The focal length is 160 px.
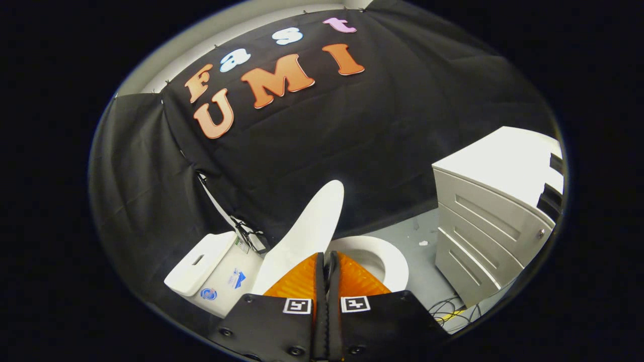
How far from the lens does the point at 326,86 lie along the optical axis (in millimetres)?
823

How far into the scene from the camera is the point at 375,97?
0.84m

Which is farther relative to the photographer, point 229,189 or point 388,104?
point 229,189

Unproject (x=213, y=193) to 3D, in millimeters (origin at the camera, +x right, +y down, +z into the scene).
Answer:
(-1123, 111, 1320)

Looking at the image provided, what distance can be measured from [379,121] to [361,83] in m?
0.31

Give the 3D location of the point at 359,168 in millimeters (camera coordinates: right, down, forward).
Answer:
(221, -115, 1076)

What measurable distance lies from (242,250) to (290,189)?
0.69 metres

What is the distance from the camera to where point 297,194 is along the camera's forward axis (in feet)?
3.97

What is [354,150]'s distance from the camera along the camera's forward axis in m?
1.02

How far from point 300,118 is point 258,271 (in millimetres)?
991

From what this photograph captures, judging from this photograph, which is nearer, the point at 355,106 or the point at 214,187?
the point at 355,106

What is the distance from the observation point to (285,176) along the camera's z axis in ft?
3.76

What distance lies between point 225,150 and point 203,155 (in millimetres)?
294

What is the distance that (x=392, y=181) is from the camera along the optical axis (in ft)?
3.62

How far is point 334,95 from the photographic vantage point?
854 mm

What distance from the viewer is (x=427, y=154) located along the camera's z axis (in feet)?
3.22

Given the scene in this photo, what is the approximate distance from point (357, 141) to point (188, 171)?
1502 mm

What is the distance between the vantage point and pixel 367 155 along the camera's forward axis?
1.03 m

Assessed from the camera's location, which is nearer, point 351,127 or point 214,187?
point 351,127

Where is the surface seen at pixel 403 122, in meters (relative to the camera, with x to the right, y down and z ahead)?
(0.503, -0.455, 0.902)

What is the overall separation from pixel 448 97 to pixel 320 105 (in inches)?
37.35
